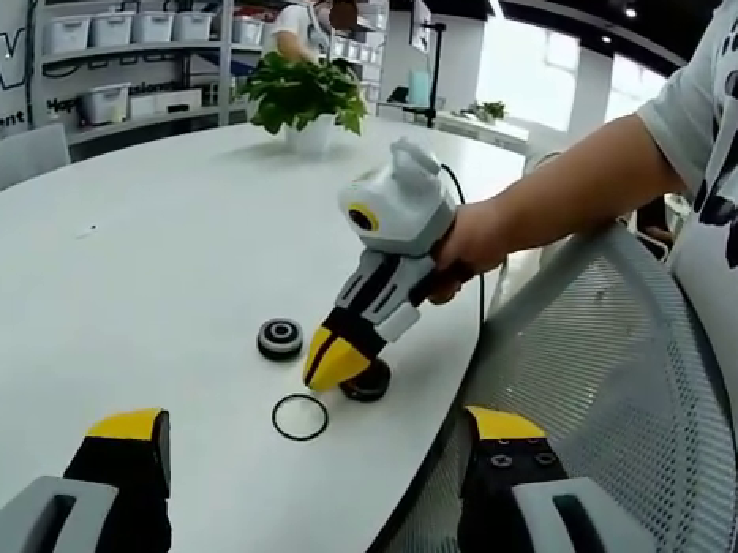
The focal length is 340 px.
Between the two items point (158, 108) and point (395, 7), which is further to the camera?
point (395, 7)

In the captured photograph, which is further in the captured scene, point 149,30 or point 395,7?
point 395,7

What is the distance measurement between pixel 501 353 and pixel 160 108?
2681 mm

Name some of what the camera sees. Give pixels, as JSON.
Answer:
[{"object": "mesh chair", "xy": [588, 400]}, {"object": "ring", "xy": [299, 419]}]

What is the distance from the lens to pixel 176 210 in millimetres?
512

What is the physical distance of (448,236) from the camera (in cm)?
26.0

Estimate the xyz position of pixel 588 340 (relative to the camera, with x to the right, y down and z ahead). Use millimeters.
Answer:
(187, 55, 235)

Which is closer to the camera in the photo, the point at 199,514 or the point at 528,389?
the point at 199,514

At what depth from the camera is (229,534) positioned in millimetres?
155

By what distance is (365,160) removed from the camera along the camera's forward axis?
0.94m

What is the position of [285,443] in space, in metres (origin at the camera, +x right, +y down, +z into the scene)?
(-0.060, 0.127, 0.226)

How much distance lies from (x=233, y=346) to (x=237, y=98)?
2772 millimetres

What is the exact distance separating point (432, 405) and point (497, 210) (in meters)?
0.18

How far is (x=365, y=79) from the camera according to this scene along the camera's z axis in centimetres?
395.5

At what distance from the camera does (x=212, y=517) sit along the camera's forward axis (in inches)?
6.37

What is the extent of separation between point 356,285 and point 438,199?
0.10 metres

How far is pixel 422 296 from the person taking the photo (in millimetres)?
249

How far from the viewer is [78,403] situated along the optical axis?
0.19 metres
